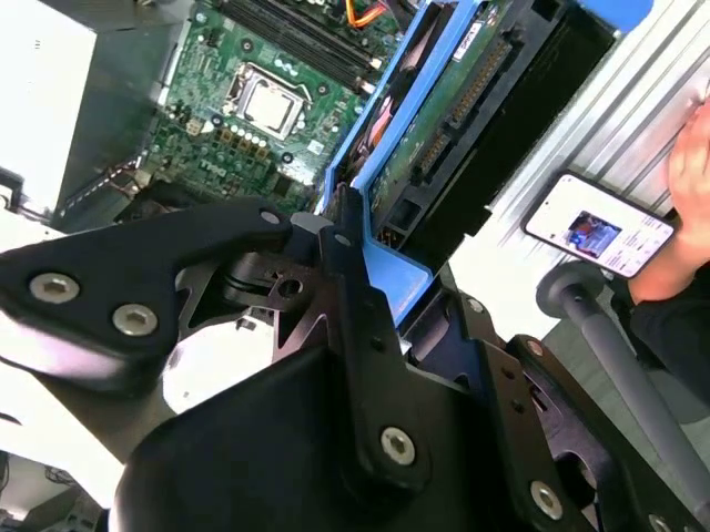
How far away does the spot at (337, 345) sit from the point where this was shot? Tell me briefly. 84 mm.
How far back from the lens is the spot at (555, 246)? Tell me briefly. 491 mm from the camera.
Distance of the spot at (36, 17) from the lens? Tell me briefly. Approximately 252 mm.
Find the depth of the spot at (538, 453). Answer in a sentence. That's 80 mm.
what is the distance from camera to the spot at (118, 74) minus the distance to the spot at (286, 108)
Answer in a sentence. That's about -97 mm.
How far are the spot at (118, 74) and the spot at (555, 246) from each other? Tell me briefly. roughly 449 mm
